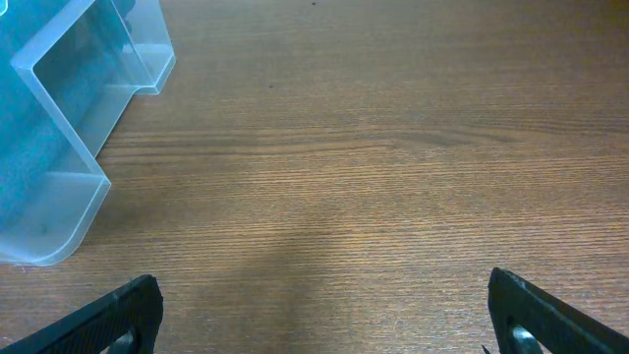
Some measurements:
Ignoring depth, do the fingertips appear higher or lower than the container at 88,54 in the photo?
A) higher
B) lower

B

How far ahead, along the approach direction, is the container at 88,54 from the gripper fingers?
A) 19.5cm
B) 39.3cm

A

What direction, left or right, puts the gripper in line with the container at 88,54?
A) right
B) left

B

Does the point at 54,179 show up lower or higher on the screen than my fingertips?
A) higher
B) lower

A

